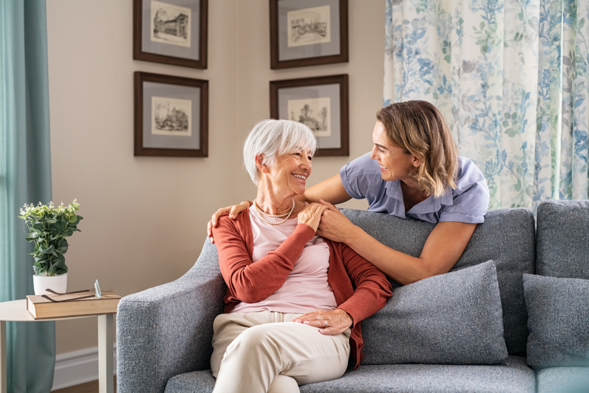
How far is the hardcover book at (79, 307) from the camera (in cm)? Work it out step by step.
Opposite edges: (26, 305), (120, 300)
True span ≈ 33.4 cm
Span in the image = sqrt((120 - 26)^2 + (305 - 300)^2) = 94 px
Focal length ≈ 520 px
Depth = focal length * true span / span in the image = 520 * 33.4 / 94 = 184.8 cm
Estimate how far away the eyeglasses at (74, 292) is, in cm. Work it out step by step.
Opposite edges: (42, 296), (99, 288)
True span ≈ 21.9 cm
Span in the image = sqrt((99 - 42)^2 + (296 - 288)^2) = 58 px
Depth = focal length * true span / span in the image = 520 * 21.9 / 58 = 196.3 cm
